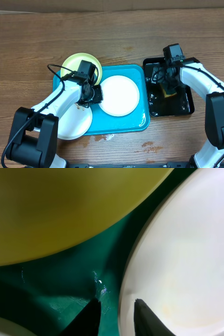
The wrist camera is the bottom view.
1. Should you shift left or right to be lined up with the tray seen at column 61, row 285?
left
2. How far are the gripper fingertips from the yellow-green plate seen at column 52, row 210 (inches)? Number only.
2.6
